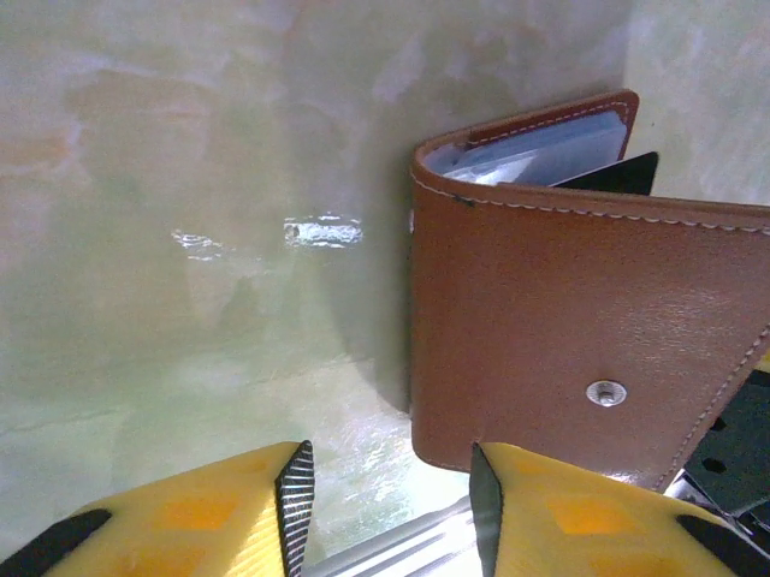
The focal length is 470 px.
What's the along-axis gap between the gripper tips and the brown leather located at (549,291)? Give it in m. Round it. That'd be 0.02m.
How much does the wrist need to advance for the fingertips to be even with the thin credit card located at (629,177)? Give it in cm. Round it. Roughly 5cm ahead of the tips.
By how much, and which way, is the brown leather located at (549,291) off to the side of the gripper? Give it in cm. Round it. It comes to 3cm right.
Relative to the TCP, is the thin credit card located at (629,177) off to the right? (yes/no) Yes.
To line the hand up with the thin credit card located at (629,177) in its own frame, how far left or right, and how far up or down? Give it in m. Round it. The gripper should go 0.06m right and 0.04m up.
